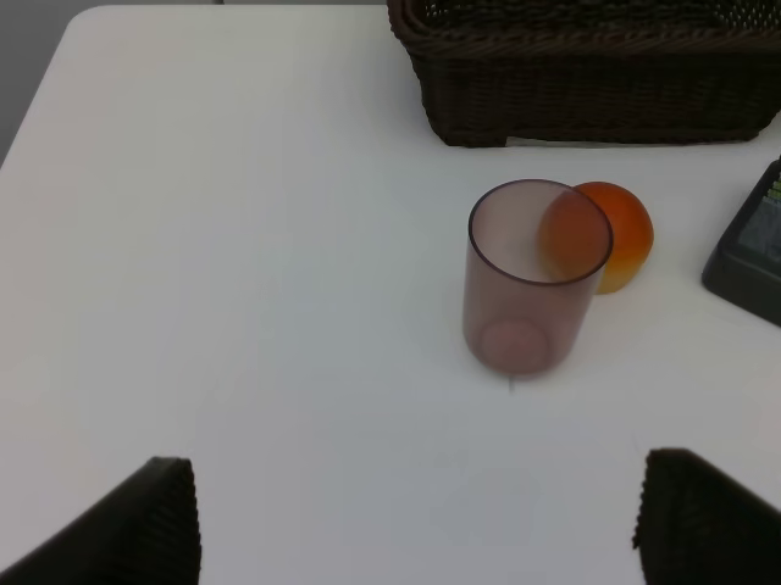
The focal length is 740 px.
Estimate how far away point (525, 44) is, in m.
0.432
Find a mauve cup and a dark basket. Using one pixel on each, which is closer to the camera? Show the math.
Mauve cup: pixel (541, 240), depth ≈ 40.7 cm
Dark basket: pixel (663, 72), depth ≈ 46.2 cm
Depths: 40.7 < 46.2
Answer: mauve cup
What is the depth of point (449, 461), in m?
0.400
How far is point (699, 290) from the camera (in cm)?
46.2
